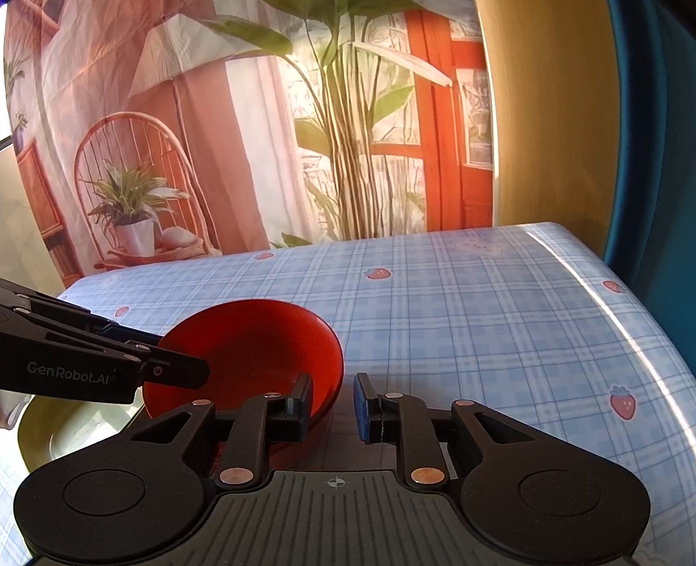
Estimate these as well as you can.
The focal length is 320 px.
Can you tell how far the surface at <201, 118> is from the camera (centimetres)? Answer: 46.4 cm.
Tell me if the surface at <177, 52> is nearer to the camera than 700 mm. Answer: Yes.
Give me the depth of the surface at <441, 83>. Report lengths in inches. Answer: 14.2 in.
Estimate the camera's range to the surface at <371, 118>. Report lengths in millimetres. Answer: 417 mm.
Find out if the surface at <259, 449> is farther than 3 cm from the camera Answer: Yes.
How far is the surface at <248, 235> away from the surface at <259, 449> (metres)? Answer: 0.571 m.
